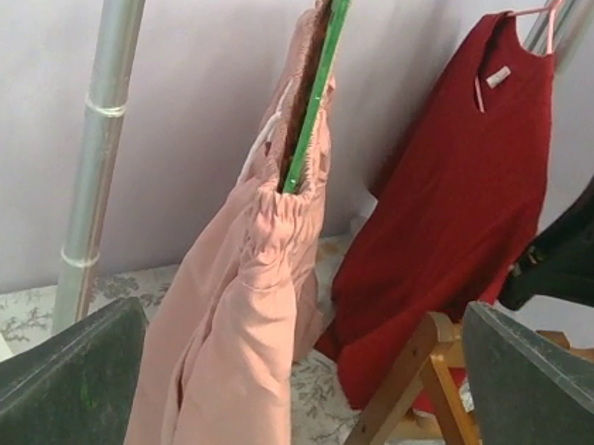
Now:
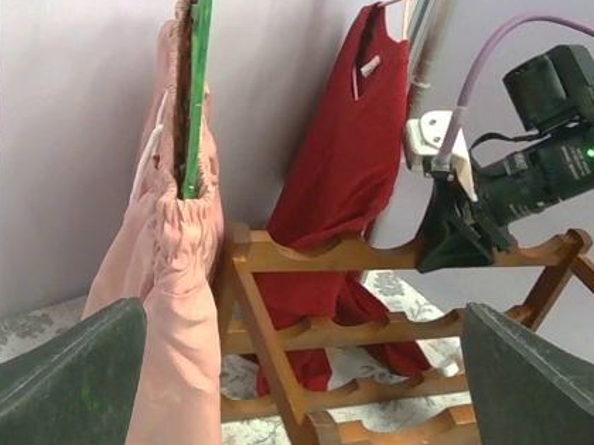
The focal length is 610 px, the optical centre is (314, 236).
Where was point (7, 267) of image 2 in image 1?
[105, 229]
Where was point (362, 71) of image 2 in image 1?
[488, 82]
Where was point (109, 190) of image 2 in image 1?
[210, 167]
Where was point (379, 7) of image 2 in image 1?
[509, 17]
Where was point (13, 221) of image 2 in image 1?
[116, 186]
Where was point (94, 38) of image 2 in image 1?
[218, 17]
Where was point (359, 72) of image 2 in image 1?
[484, 83]
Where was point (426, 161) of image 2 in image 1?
moved
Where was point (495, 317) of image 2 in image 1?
on the gripper
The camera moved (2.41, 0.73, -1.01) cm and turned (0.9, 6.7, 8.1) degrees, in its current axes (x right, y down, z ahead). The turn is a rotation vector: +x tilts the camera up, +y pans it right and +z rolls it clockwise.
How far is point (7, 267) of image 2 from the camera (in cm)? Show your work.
Match in image 1: (105, 229)
Lens distortion: small
With the camera's turn undone = (105, 229) rotated by (-0.9, -6.7, -8.1) degrees = (24, 275)
Parallax in x = 24 − 7 = 17 px
Pixels from centre = 24 − 314 = -290 px
Depth = (focal length × move right − pixels from centre × move ahead) ÷ parallax = (610 × 2.41 − (-290) × (-1.01)) ÷ 17 = (1470.1 − 292.9) ÷ 17 = 1177.2 ÷ 17 = 69.2 cm
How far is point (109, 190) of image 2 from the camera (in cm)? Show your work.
Match in image 1: (210, 167)
Lens distortion: small
With the camera's turn undone = (210, 167) rotated by (-0.9, -6.7, -8.1) degrees = (127, 196)
Parallax in x = 127 − 109 = 18 px
Pixels from centre = 127 − 314 = -187 px
Depth = (focal length × move right − pixels from centre × move ahead) ÷ parallax = (610 × 2.41 − (-187) × (-1.01)) ÷ 18 = (1470.1 − 188.87) ÷ 18 = 1281.23 ÷ 18 = 71.2 cm
